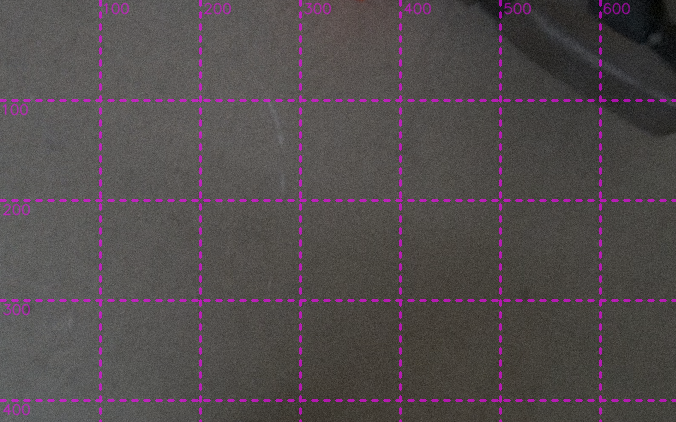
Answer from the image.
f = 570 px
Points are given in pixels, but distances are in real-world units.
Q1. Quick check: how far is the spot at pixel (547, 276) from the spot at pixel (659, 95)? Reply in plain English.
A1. About 3.5cm, straight-line.

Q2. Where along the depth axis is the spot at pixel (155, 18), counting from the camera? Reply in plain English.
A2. Estimated at 11.0cm.

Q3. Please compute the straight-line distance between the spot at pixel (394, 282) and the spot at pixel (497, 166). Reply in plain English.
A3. The distance is about 2.9cm.

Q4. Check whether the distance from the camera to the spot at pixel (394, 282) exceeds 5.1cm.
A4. Yes.

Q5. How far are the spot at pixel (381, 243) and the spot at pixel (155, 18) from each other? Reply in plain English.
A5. Somewhere around 6.0cm.

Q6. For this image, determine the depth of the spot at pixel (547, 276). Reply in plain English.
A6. I'd say 11.3cm.

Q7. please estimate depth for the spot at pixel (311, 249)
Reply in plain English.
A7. 10.7cm.

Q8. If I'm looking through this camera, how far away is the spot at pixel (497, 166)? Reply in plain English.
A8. Close to 11.5cm.

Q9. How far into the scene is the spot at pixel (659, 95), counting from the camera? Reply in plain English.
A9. Roughly 10.4cm from the viewpoint.

